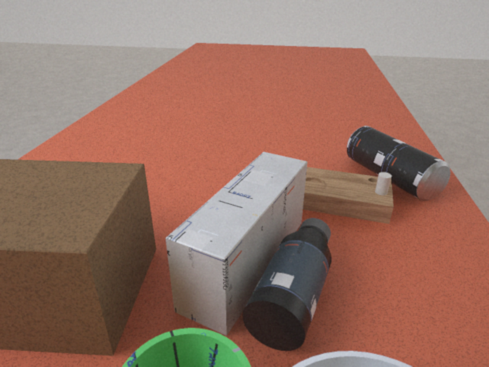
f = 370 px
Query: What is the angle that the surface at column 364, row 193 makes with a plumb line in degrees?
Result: about 90 deg
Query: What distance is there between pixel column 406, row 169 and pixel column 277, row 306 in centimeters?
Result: about 27.8 cm
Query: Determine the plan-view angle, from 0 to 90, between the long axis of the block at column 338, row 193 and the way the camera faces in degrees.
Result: about 73 deg
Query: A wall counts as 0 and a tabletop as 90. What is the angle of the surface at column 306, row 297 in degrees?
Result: about 42 deg
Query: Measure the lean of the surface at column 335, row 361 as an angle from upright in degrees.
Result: about 4 deg
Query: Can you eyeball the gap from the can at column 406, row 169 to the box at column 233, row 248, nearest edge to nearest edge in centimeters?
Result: about 14.2 cm
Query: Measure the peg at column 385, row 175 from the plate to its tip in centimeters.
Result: about 2.2 cm
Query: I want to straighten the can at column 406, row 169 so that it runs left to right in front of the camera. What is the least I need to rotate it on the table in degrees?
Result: about 63 deg
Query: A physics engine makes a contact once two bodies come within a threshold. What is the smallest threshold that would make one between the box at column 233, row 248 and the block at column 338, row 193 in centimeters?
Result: about 2.5 cm
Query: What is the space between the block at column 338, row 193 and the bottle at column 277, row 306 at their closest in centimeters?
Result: about 6.9 cm
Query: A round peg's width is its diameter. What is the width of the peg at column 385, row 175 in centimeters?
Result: about 1.4 cm
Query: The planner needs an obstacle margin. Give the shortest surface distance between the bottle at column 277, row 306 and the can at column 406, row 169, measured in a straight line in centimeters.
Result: about 14.9 cm
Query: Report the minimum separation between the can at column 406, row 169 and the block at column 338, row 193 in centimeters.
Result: about 0.9 cm
